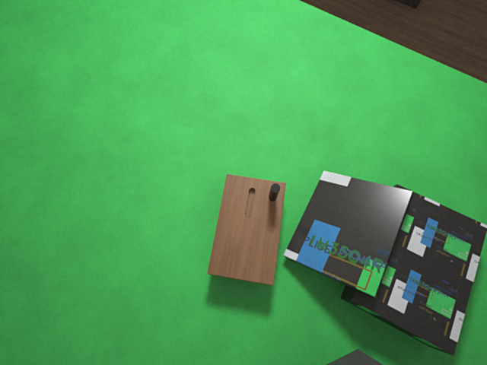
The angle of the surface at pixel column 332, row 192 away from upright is 62°.
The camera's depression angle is 71°.
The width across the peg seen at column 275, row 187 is 8 millimetres.
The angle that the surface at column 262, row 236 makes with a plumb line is 90°.
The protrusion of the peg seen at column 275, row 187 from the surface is 29 millimetres.
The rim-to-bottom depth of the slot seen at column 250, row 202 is 5 millimetres.
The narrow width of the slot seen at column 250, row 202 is 6 millimetres.
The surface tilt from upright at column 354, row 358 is 0°.
